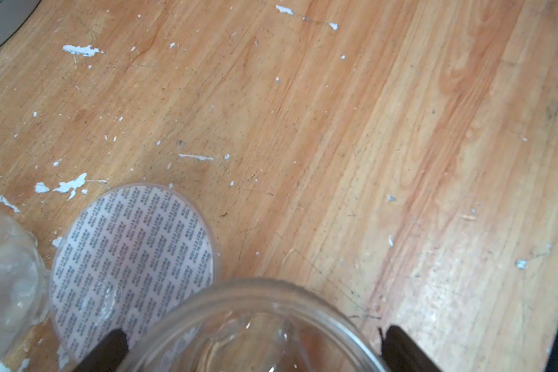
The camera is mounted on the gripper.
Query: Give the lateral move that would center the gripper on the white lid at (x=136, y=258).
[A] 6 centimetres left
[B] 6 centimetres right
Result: A
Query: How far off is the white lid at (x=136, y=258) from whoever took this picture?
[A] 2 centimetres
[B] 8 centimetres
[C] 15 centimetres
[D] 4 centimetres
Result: C
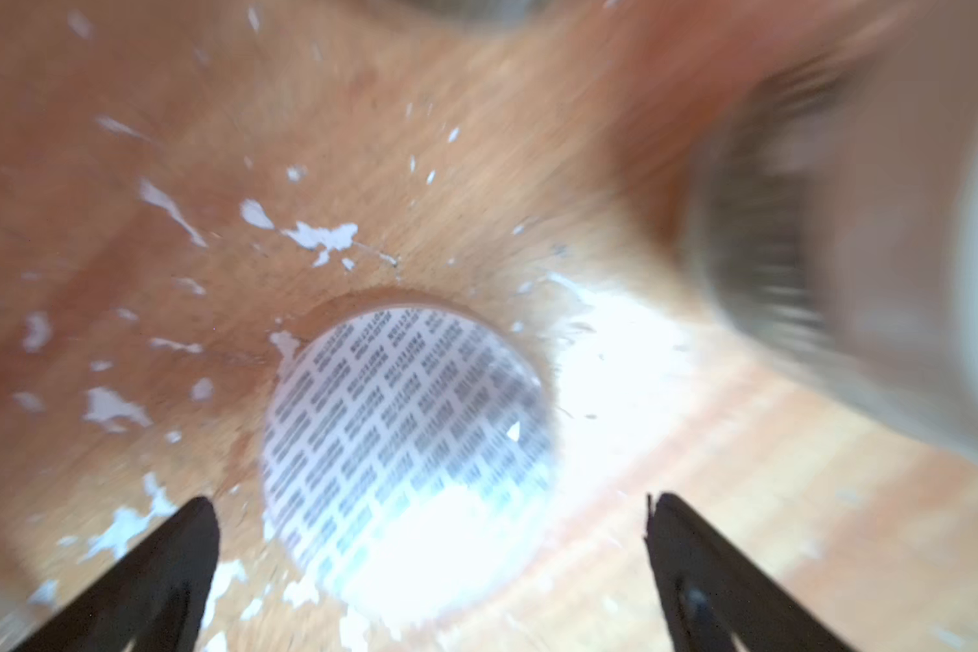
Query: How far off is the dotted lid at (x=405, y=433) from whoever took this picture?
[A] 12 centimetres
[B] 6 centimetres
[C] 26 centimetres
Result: A
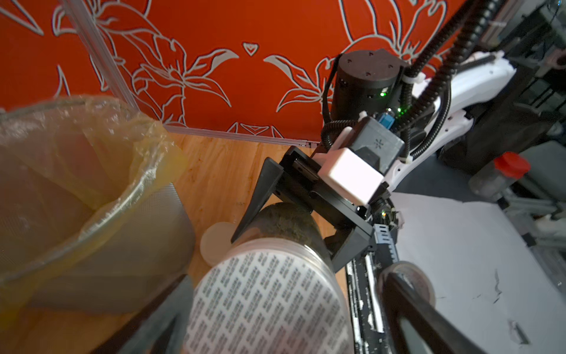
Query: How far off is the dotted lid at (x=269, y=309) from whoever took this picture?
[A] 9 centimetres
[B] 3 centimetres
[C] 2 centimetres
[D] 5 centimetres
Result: A
